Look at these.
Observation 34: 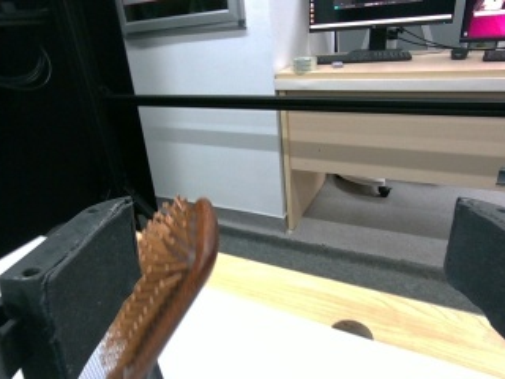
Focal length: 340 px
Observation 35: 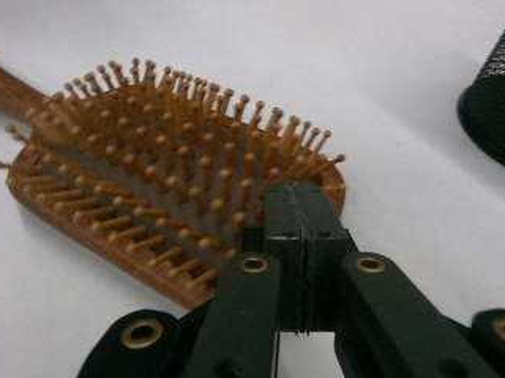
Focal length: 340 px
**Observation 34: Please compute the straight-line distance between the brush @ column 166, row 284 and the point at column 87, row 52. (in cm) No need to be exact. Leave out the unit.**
144

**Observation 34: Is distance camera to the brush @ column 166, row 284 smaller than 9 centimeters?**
No.

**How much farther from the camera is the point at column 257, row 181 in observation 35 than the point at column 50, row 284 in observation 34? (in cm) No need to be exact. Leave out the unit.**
6

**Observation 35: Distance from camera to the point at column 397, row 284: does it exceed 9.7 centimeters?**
No.

